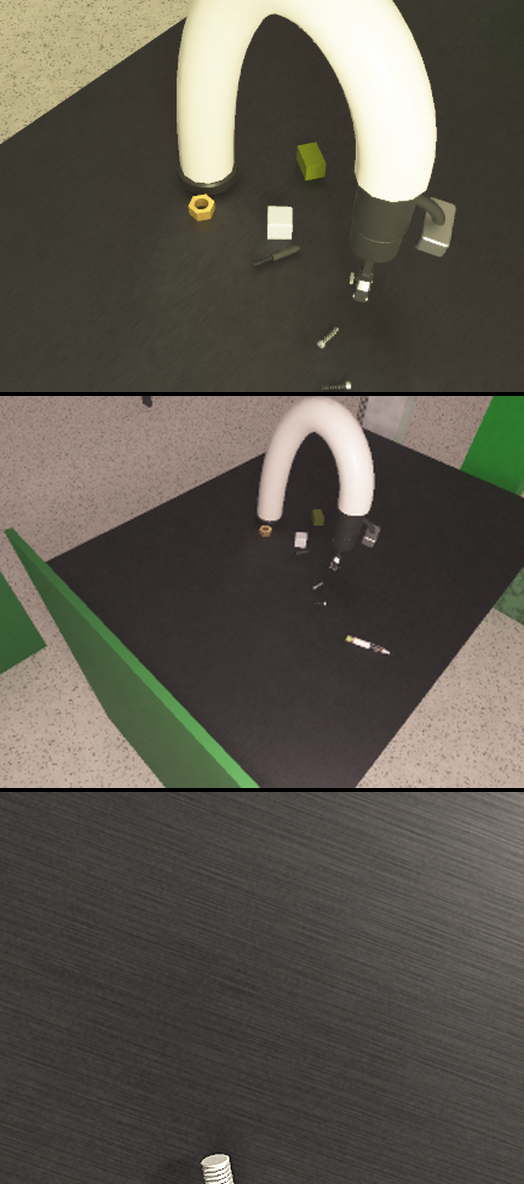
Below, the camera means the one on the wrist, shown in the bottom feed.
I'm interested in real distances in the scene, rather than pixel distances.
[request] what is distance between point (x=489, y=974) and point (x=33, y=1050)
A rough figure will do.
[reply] 97 mm
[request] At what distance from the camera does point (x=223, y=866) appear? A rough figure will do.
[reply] 131 mm
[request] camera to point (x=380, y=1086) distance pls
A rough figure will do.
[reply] 139 mm
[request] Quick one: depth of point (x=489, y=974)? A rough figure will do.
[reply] 136 mm
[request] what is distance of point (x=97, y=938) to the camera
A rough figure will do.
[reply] 132 mm
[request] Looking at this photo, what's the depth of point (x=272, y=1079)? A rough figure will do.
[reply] 138 mm
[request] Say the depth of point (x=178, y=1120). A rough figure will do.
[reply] 138 mm
